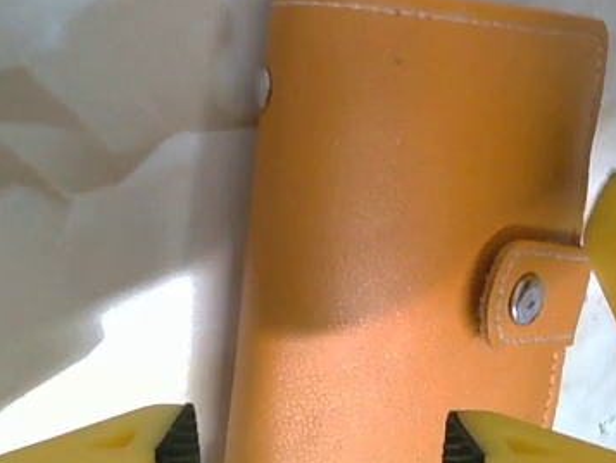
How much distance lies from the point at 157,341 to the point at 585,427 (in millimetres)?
141

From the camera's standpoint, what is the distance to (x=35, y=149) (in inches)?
3.69

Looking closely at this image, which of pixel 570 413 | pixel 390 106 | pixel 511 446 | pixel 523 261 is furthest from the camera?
pixel 570 413

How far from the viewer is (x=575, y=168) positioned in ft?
0.431

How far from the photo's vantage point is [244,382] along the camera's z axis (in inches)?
4.42

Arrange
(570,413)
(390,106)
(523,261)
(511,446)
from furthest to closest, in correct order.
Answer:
(570,413), (523,261), (390,106), (511,446)

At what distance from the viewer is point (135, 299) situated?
10.9cm

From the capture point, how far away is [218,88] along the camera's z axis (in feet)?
0.347

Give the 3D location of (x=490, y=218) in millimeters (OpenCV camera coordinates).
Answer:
(32, -2, 120)

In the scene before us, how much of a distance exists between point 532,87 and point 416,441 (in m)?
0.067

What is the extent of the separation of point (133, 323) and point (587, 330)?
0.420 feet

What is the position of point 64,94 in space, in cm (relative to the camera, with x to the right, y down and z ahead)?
(-3.4, -1.9, 9.4)

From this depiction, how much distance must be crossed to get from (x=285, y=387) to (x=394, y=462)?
0.098 ft

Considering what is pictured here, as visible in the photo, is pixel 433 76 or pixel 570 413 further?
pixel 570 413

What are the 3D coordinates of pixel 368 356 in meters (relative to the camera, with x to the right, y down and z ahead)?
(0.010, 0.021, 0.114)

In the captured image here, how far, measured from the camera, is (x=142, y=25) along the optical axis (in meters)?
0.097

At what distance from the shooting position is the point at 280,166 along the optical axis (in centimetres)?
10.2

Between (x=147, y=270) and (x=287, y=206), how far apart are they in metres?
0.025

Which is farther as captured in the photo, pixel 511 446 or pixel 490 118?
pixel 490 118

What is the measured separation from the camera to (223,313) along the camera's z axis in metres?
0.119

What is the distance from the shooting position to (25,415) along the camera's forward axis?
4.11 inches
